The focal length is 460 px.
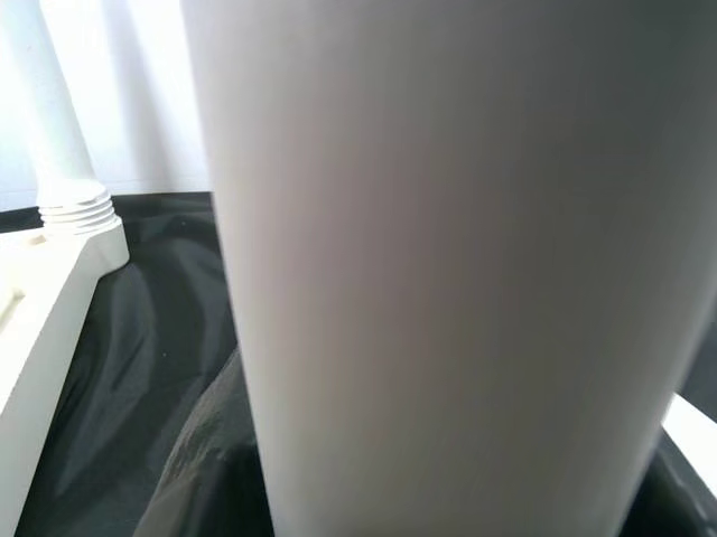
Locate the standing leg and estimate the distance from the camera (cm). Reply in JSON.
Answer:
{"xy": [56, 124], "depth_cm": 32.8}

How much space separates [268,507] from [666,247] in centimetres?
6.1

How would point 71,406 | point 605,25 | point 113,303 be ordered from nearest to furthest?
point 605,25 → point 71,406 → point 113,303

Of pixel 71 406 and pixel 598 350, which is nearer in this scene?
pixel 598 350

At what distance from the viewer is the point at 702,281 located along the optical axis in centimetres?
4.5

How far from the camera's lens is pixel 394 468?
0.053 meters

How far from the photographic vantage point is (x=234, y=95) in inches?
1.68

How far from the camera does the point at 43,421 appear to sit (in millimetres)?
217

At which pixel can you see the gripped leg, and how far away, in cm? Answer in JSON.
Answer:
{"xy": [448, 257], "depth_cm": 4.1}

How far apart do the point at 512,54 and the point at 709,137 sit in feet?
0.061

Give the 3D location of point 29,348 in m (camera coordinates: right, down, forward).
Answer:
(-0.174, 0.044, 0.236)

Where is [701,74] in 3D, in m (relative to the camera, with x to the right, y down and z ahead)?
(0.027, -0.015, 0.035)

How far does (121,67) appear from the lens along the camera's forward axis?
44.4 cm

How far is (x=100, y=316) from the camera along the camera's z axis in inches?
12.45

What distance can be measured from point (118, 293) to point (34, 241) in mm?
75

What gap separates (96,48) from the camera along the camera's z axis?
435 millimetres

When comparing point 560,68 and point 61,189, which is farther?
point 61,189

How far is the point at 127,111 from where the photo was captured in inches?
18.00

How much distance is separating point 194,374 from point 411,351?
0.248m
